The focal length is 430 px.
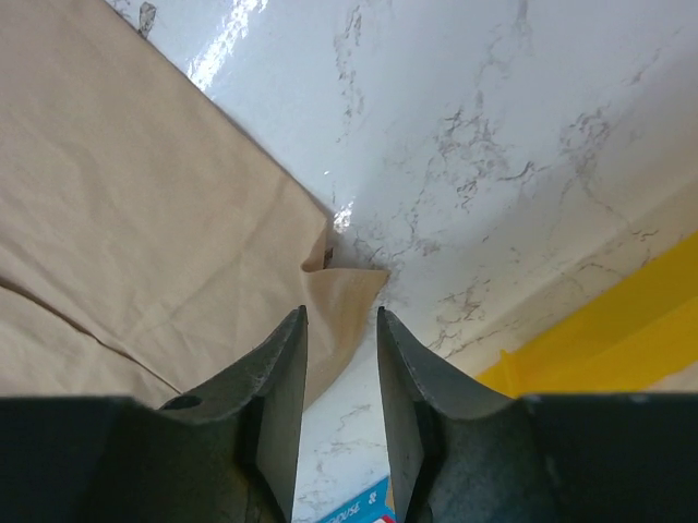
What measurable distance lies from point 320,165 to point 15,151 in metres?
0.157

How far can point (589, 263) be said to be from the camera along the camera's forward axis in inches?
7.35

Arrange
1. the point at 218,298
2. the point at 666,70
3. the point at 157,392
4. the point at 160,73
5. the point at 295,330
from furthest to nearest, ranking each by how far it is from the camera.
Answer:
the point at 157,392 → the point at 218,298 → the point at 160,73 → the point at 666,70 → the point at 295,330

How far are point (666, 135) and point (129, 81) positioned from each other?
0.225 meters

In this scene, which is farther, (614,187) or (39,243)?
(39,243)

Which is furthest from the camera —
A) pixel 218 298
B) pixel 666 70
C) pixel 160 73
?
pixel 218 298

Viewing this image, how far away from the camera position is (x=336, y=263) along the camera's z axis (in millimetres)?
208

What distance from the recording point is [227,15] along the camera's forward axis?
17.2 centimetres

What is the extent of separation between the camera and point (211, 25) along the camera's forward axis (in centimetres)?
17.4

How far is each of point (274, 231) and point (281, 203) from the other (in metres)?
0.015

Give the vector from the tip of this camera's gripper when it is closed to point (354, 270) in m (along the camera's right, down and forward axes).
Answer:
(0.006, -0.017, 0.054)

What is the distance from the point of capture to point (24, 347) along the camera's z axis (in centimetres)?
26.1

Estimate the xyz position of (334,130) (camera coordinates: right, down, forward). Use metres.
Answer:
(-0.006, -0.057, 0.183)

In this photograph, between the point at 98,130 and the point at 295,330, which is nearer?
the point at 295,330

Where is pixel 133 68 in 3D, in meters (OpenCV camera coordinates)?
(-0.094, -0.086, 0.187)

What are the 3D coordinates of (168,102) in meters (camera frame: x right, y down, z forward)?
(-0.080, -0.072, 0.191)

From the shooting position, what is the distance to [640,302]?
0.161m

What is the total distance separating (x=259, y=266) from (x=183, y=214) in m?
0.045

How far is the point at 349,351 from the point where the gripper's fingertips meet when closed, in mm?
79

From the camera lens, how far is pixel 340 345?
0.717ft

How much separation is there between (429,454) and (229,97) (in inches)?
6.75

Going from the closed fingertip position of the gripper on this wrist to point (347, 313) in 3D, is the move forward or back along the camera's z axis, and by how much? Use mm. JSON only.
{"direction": "forward", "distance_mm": 62}

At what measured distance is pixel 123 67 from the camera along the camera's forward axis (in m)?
0.187

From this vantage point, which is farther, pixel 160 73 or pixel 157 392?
pixel 157 392

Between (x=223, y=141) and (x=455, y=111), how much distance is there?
4.03 inches

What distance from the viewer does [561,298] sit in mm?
195

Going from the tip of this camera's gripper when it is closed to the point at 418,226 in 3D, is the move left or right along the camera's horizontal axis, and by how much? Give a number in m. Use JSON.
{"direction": "right", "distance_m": 0.034}
